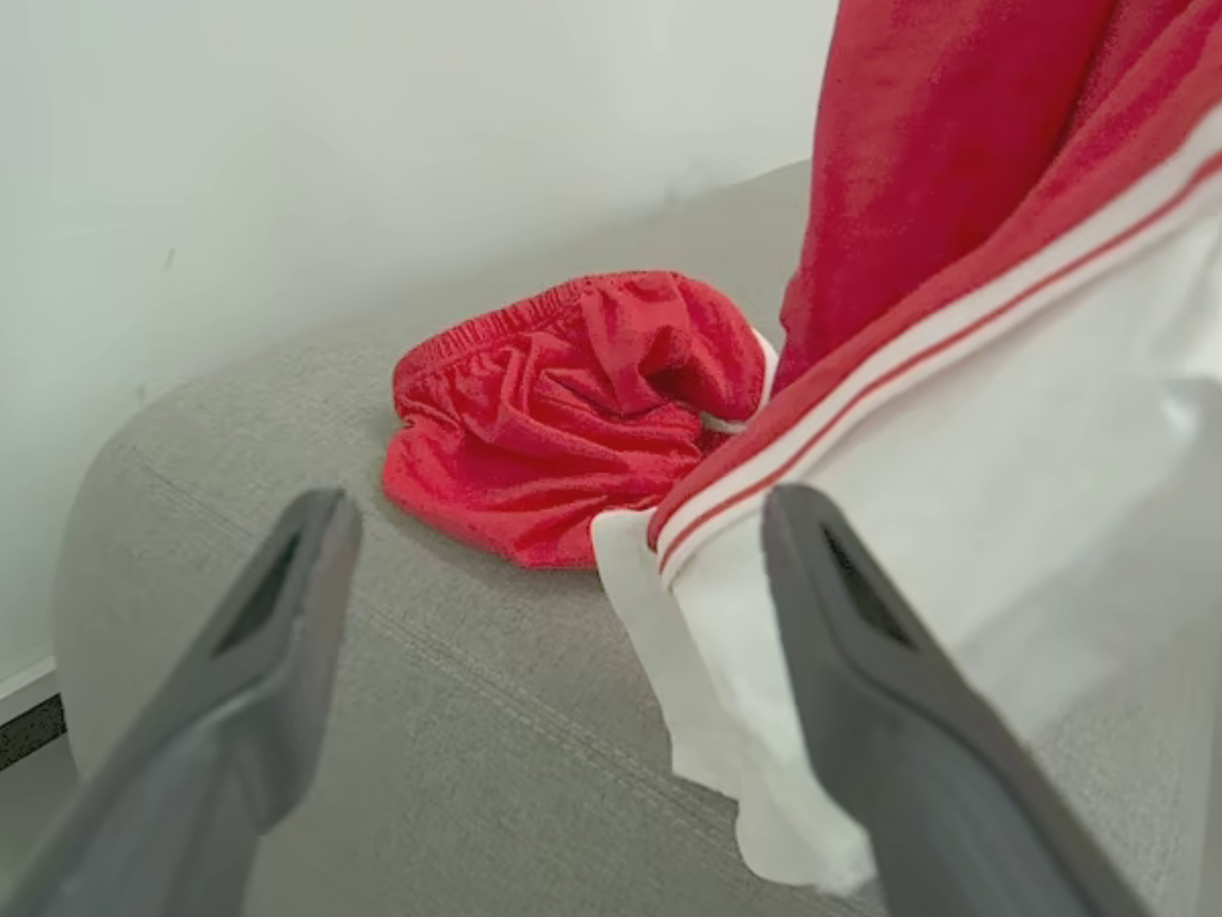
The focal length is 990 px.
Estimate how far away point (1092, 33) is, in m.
0.208
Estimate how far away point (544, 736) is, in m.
0.390
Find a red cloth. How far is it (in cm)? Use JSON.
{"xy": [557, 398], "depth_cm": 45.0}
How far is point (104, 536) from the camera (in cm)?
51.3
